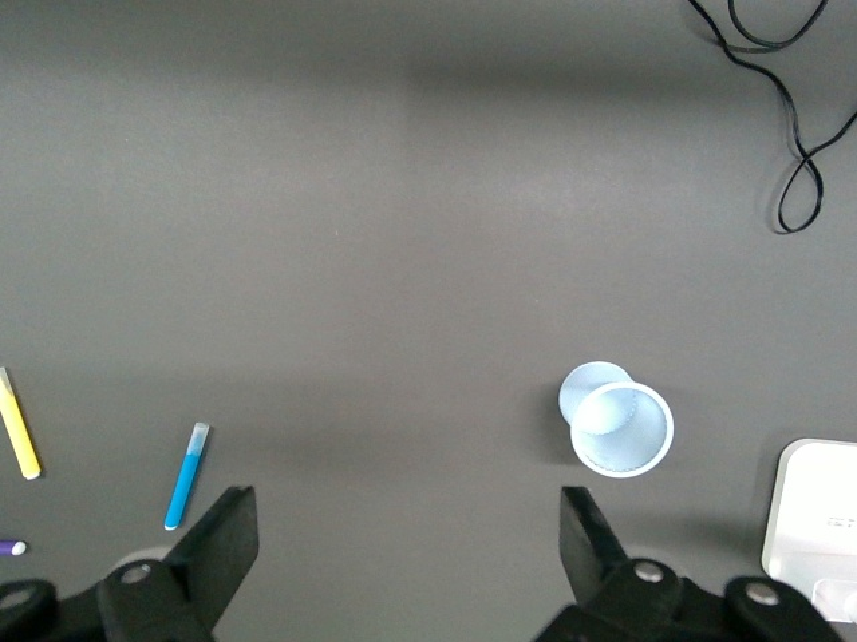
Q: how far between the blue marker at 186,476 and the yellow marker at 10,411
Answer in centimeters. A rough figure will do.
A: About 22 centimeters.
